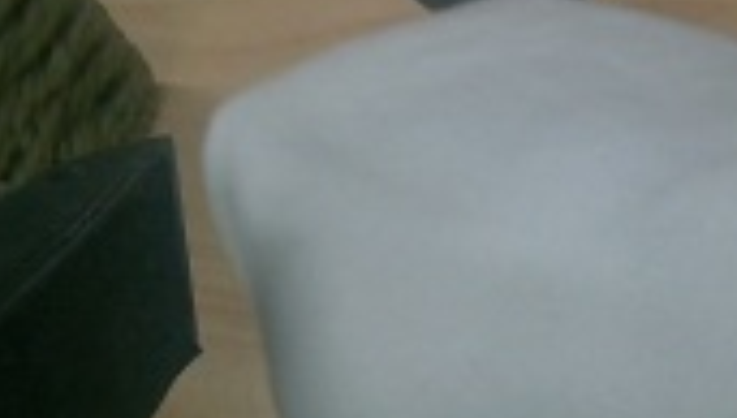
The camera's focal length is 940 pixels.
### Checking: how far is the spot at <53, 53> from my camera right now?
around 16.8 centimetres

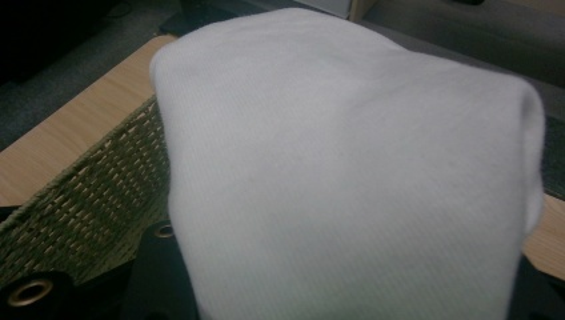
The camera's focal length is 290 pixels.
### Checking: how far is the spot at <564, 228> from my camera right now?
around 33.1 centimetres

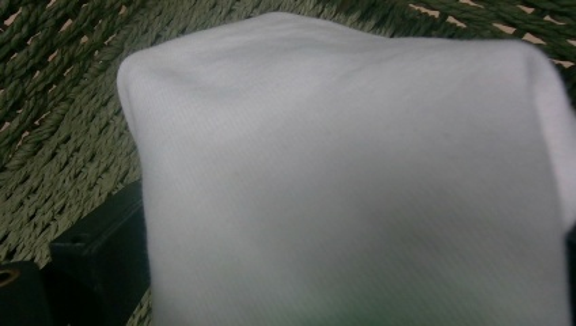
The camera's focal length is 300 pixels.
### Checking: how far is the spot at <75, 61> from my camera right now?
around 13.6 centimetres

